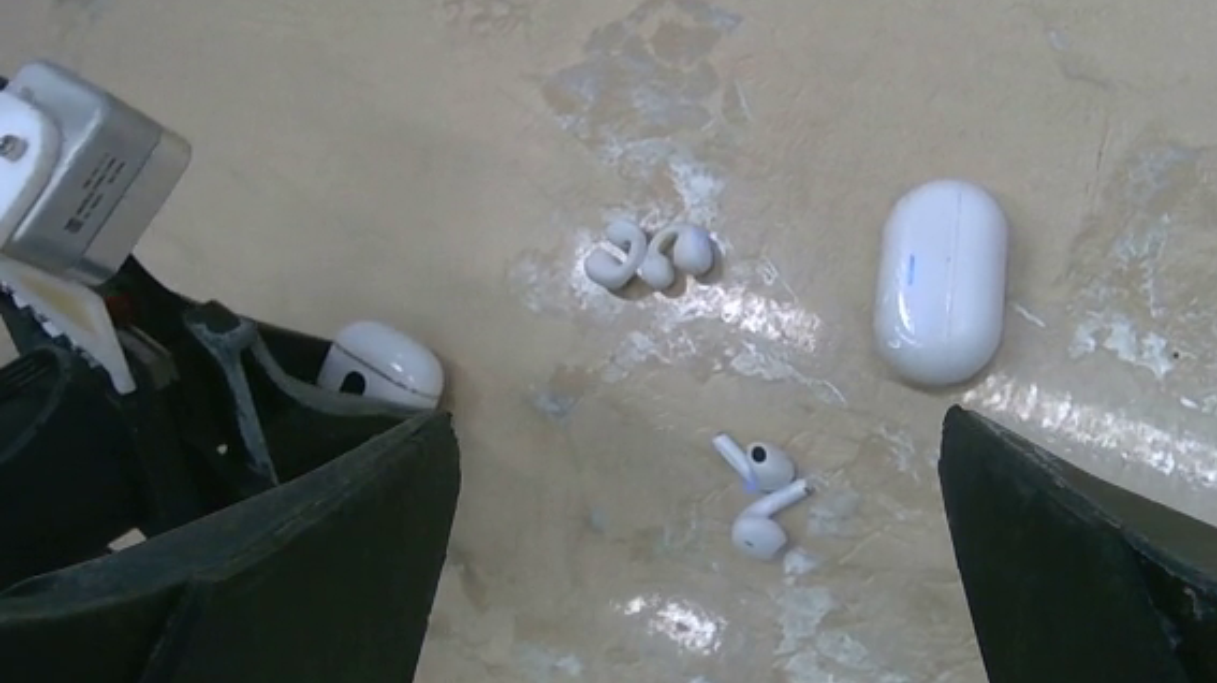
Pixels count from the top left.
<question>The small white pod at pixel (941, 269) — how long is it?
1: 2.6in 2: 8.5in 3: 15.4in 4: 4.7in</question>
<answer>1</answer>
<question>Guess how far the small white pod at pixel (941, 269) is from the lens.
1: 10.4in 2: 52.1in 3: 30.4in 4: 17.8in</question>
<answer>1</answer>
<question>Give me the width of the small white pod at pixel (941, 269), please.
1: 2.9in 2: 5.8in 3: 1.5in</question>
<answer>3</answer>
